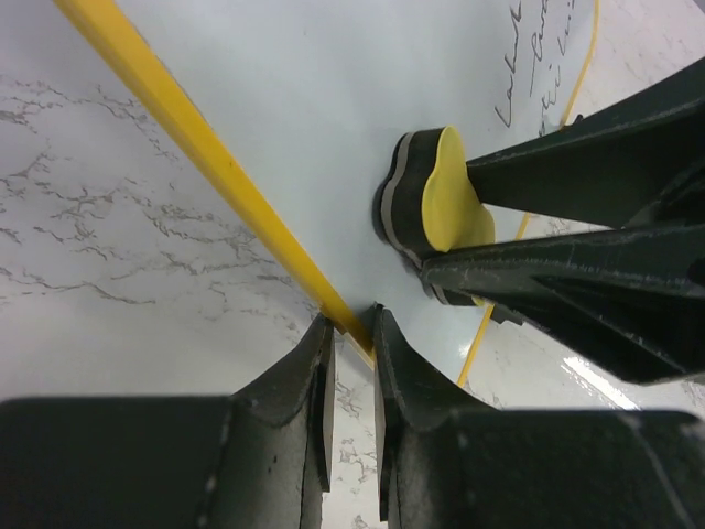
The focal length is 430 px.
<question>If I'm looking through this camera, how far away is the spot at (431, 46) in inches?</question>
<answer>Around 5.8 inches.</answer>
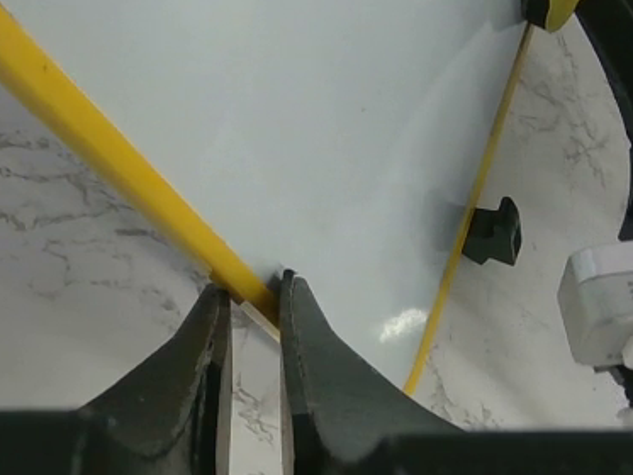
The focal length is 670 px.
<question>If I'm looking through this camera, how far away is the spot at (355, 306) in inches?</question>
<answer>Around 7.4 inches.</answer>
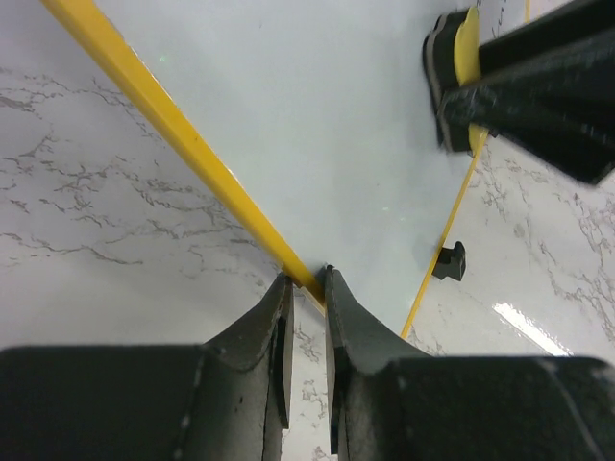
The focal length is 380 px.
<question>If I'm looking through this camera, how far away is the spot at (261, 260) in inches?</question>
<answer>Around 9.0 inches.</answer>
